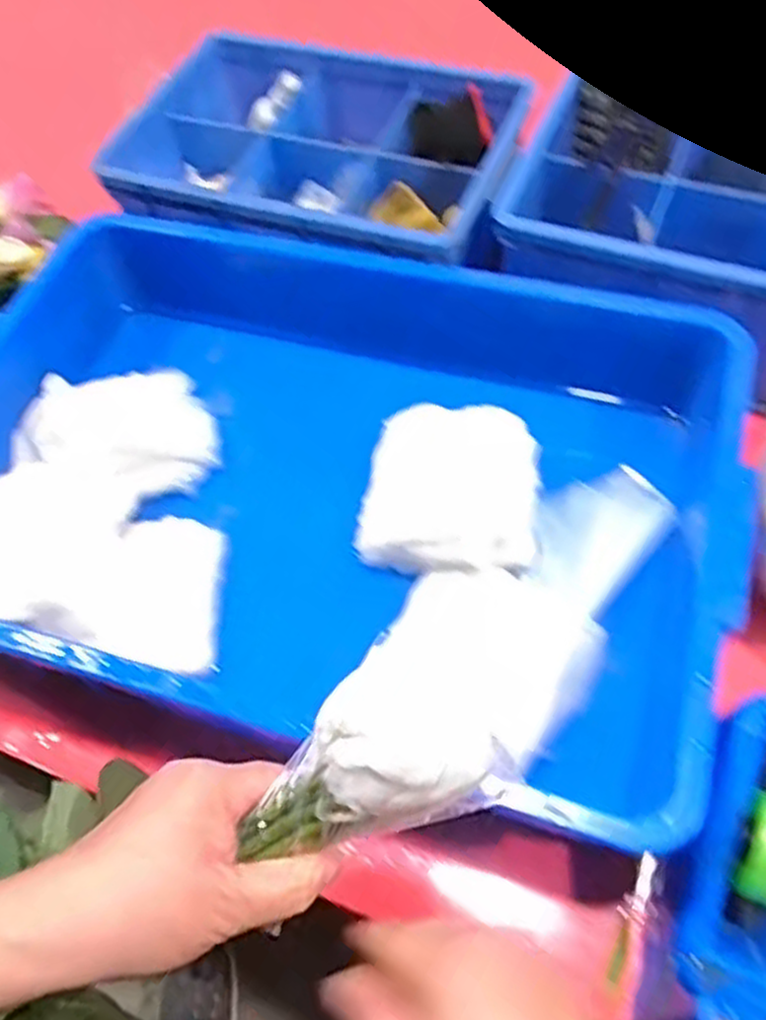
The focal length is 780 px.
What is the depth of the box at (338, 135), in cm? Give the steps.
Opposite edges: (134, 113), (504, 177)
Actual span ≈ 36.6 cm
Apparent span = √((504 − 134)² + (177 − 113)²) = 375 px
Depth = focal length × actual span / apparent span = 780 × 36.6 / 375 = 76.1 cm
